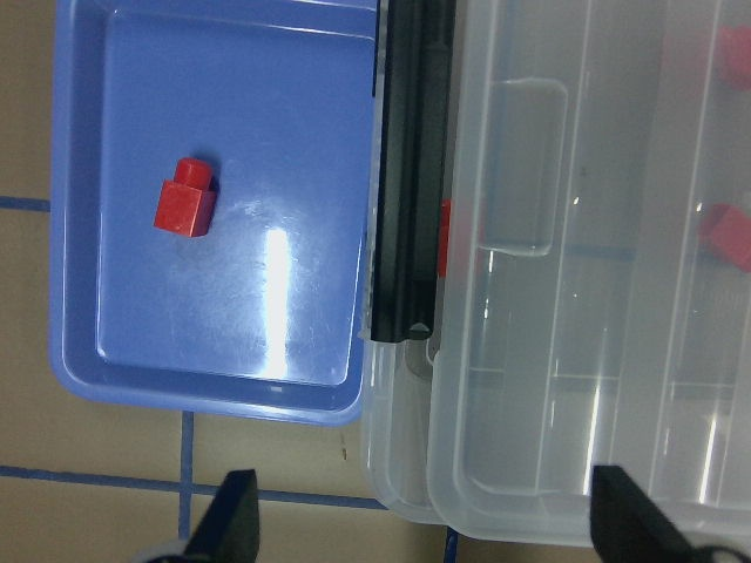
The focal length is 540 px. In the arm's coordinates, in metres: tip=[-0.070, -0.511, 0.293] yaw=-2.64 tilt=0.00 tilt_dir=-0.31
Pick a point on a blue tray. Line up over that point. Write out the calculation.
Blue tray: at (236, 319)
Where the gripper would land: (404, 364)
Offset right in the picture ~ -0.135 m
Offset up in the picture ~ -0.003 m
Picture right, in the arm's axes = (cos(yaw), sin(yaw)) = (cos(-2.64), sin(-2.64)) = (-0.877, -0.481)
Picture up, in the arm's axes = (-sin(yaw), cos(yaw)) = (0.481, -0.877)
Move = offset right * picture right + offset up * picture up = -0.135 * (-0.877, -0.481) + (-0.003) * (0.481, -0.877) = (0.117, 0.068) m
Target = tip + move = (-0.070, -0.511) + (0.117, 0.068) = (0.047, -0.443) m
Distance to move = sqrt(0.117**2 + 0.068**2) = 0.135 m
Lined up before moving (within 0.02 m)? 0.135 >= 0.02, so no
